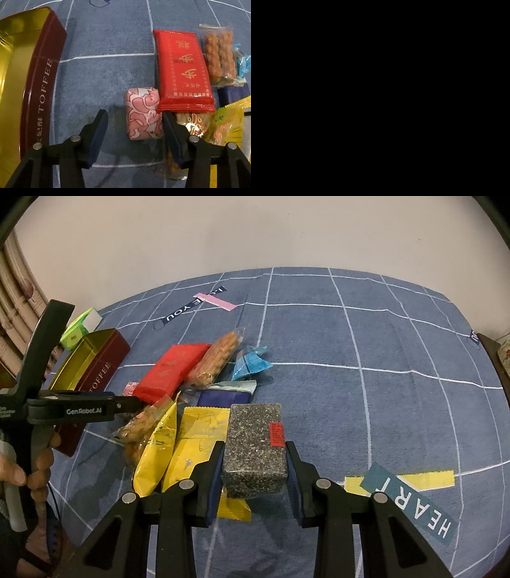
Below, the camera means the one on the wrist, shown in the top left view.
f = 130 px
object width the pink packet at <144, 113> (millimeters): 30
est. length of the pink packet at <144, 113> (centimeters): 5
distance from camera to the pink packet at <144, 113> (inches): 5
